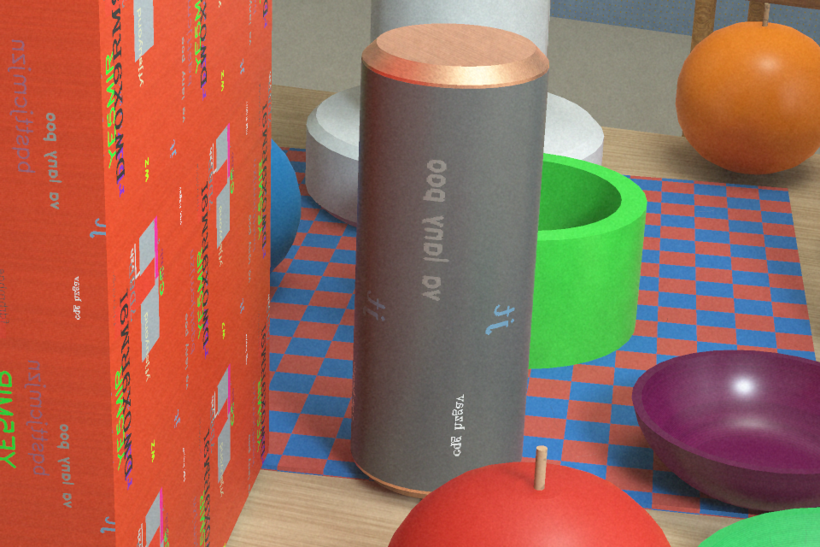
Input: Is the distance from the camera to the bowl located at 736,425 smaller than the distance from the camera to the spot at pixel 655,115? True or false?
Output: true
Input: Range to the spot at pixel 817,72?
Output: 781 mm
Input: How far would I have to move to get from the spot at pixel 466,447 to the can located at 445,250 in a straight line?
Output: 63 mm
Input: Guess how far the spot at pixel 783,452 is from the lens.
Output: 557 mm
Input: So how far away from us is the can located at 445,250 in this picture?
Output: 494 mm
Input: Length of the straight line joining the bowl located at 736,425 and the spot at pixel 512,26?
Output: 217 mm
